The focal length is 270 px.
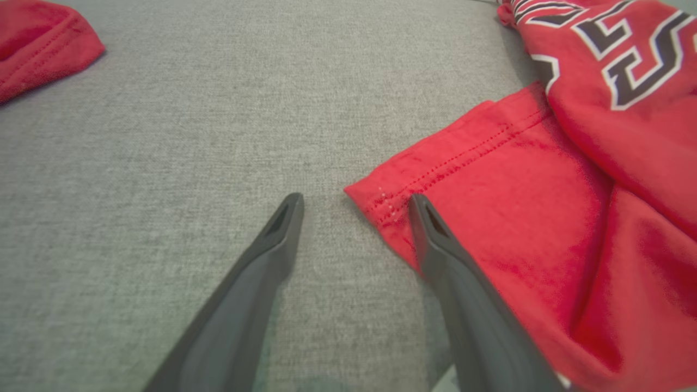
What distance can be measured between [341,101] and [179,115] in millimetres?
75

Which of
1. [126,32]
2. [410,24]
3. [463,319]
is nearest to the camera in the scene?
[463,319]

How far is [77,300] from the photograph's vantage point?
0.075 m

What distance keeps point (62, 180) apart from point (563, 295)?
183mm

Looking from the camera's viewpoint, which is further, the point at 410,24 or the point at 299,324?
the point at 410,24

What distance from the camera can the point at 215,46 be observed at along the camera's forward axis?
154mm

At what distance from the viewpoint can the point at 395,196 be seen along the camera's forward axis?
10.1cm

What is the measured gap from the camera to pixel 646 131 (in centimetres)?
9.9

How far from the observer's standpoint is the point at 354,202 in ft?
0.334

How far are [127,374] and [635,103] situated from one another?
0.675 feet

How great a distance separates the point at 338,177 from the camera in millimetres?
108

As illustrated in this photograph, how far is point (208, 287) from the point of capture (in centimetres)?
8.1

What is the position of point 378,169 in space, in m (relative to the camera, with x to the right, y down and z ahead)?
(0.012, -0.008, 0.108)

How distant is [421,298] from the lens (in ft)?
0.277

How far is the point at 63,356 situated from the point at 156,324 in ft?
0.083

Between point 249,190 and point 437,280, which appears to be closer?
point 437,280

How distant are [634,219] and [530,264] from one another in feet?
0.132

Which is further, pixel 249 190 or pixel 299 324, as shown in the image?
pixel 249 190

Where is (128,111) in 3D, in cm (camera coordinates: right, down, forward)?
(-10.0, -3.5, 11.8)

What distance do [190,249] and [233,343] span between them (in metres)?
0.041

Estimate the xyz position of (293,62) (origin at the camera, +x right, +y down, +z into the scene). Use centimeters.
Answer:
(-3.1, -7.1, 15.0)

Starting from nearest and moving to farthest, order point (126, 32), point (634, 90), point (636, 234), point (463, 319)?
point (463, 319)
point (636, 234)
point (634, 90)
point (126, 32)

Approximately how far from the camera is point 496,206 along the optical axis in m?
0.102
